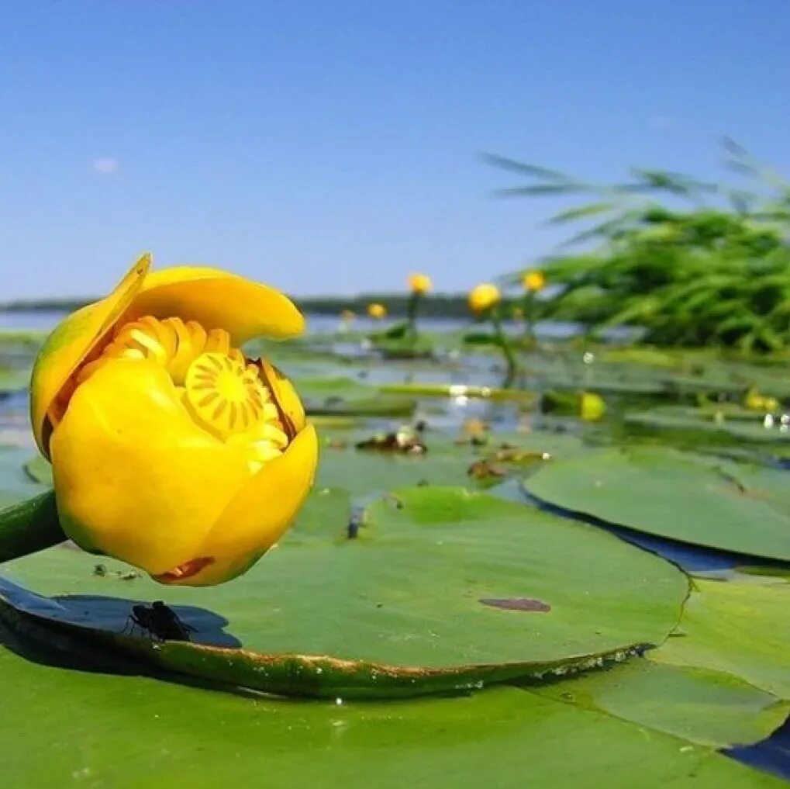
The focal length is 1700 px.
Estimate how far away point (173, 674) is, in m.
0.21
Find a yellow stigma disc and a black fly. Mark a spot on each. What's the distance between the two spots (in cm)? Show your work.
Yellow stigma disc: at (224, 395), depth ≈ 19.8 cm
Black fly: at (160, 622), depth ≈ 21.8 cm
Difference in the image plane ≈ 3.1 cm
Depth difference = 21.8 − 19.8 = 2.0 cm
Distance = √(difference in the image plane² + depth difference²) = √(3.1² + 2.0²) = 3.7 cm
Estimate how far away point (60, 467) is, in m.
0.19
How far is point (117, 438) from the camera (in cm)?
19.0
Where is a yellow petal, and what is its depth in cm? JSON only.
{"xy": [139, 468], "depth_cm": 19.1}
